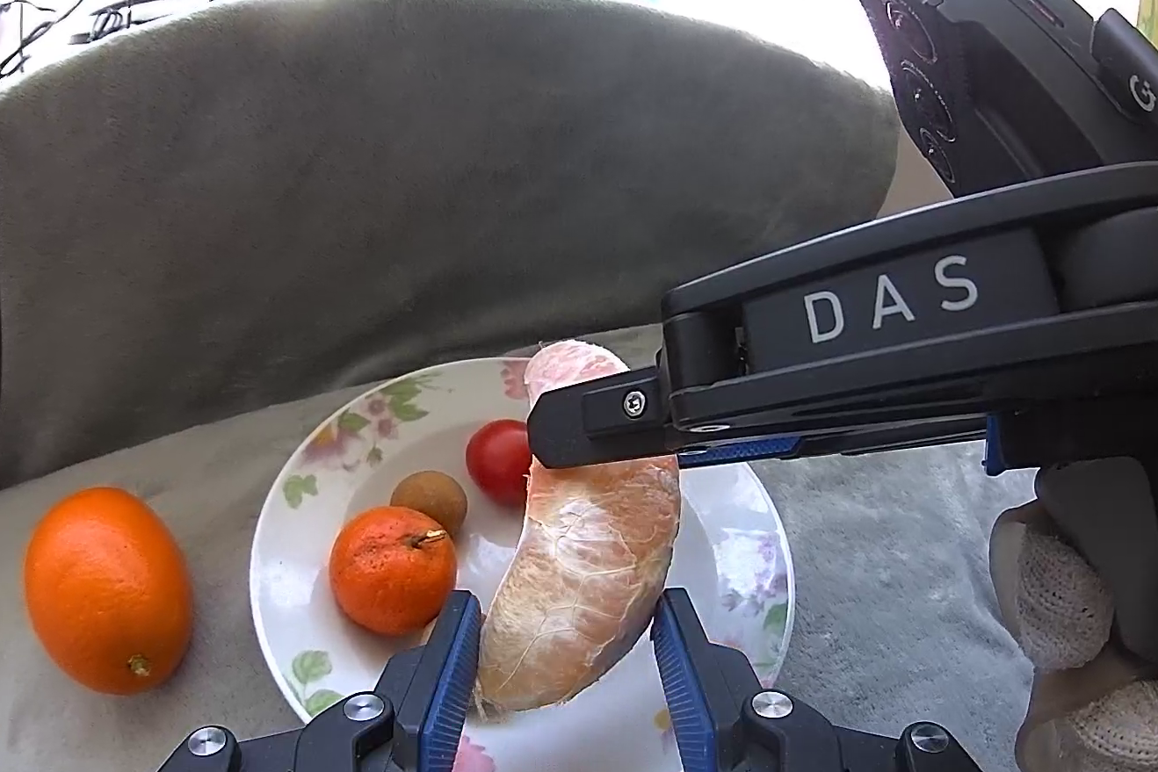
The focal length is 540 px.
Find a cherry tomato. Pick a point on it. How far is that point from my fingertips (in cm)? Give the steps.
Where the fingertips would meet: at (568, 605), depth ≈ 13.1 cm
Cherry tomato: at (502, 461), depth ≈ 19.4 cm
Ahead = object depth − fingertip depth = 19.4 − 13.1 = 6.3 cm
Right of the fingertips ≈ -2.4 cm
Down from the fingertips ≈ -3.6 cm
Total distance = √(ahead² + right² + down²) = √(6.3² + (-2.4)² + (-3.6)²) = 7.6 cm
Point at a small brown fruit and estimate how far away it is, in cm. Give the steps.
Position in the image: (427, 502)
Edge pixels: (401, 479), (465, 516)
Size in the image = √((465 − 401)² + (516 − 479)²) = 74 px
Real size ≈ 2.6 cm
Depth = focal length × real size / size in the image = 540 × 2.6 / 74 = 19.0 cm
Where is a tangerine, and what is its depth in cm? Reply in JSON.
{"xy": [392, 571], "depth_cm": 14.6}
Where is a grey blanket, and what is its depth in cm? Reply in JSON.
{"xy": [886, 549], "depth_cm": 21.7}
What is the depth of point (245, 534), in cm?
18.4
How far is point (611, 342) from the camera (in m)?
0.300
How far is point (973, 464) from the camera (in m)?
0.271
